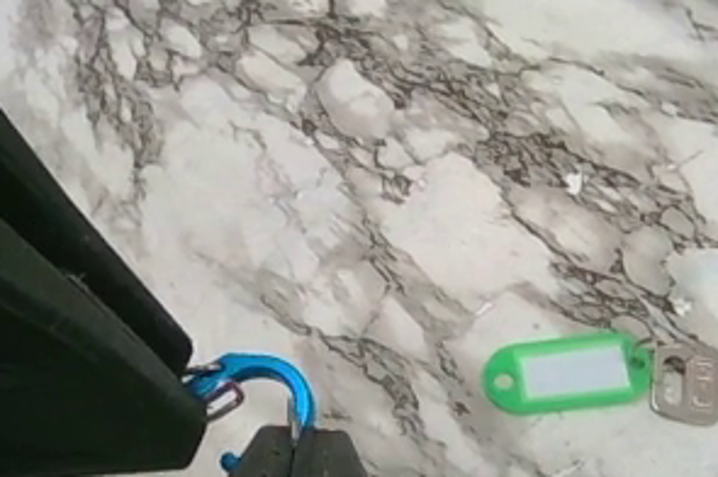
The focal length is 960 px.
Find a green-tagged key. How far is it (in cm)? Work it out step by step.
Position in the image: (599, 371)
Edges: (482, 381), (650, 364)
Size in pixels = √((650 - 482)² + (381 - 364)²) = 169 px
Physical size ≈ 4.8 cm
Depth = focal length · physical size / size in pixels = 960 · 4.8 / 169 = 27.3 cm
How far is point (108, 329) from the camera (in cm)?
13.8
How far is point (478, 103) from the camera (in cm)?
33.6
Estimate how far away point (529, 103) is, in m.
0.33
